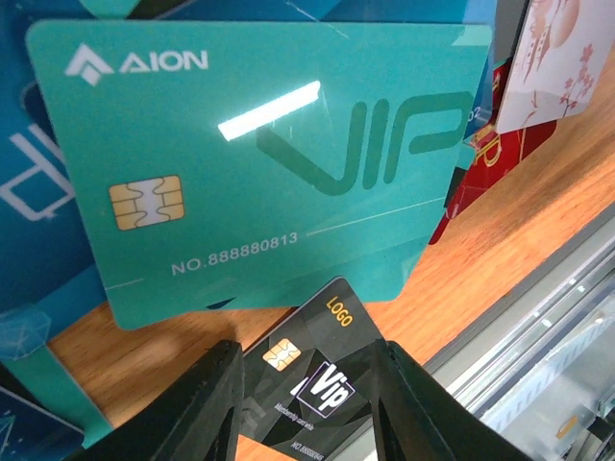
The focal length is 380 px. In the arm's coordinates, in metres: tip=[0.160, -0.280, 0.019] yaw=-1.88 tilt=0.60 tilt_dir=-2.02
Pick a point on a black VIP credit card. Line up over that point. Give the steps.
Black VIP credit card: at (308, 375)
Spot straight below the gripper: (287, 336)
Error right in the image ≈ 0.008 m
Error up in the image ≈ -0.022 m
Image right, in the arm's axes = (cos(yaw), sin(yaw)) = (cos(-1.88), sin(-1.88)) = (-0.304, -0.953)
Image up, in the arm's axes = (-sin(yaw), cos(yaw)) = (0.953, -0.304)
Move = error right × image right + error up × image up = 0.008 × (-0.304, -0.953) + (-0.022) × (0.953, -0.304) = (-0.023, -0.001) m
Goal = tip + move = (0.160, -0.280) + (-0.023, -0.001) = (0.137, -0.281) m
Length of the move = √((-0.023)² + (-0.001)²) = 0.023 m
Already lined up (within 0.02 m)? 0.023 ≥ 0.02, so no
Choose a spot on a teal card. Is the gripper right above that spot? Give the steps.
Teal card: at (246, 157)
Spot straight below the gripper: (287, 336)
Error right in the image ≈ -0.009 m
Error up in the image ≈ 0.054 m
Image right, in the arm's axes = (cos(yaw), sin(yaw)) = (cos(-1.88), sin(-1.88)) = (-0.304, -0.953)
Image up, in the arm's axes = (-sin(yaw), cos(yaw)) = (0.953, -0.304)
Move = error right × image right + error up × image up = -0.009 × (-0.304, -0.953) + 0.054 × (0.953, -0.304) = (0.054, -0.008) m
Goal = tip + move = (0.160, -0.280) + (0.054, -0.008) = (0.214, -0.288) m
Length of the move = √(0.054² + (-0.008)²) = 0.055 m
Lined up (within 0.02 m)? 0.055 ≥ 0.02, so no
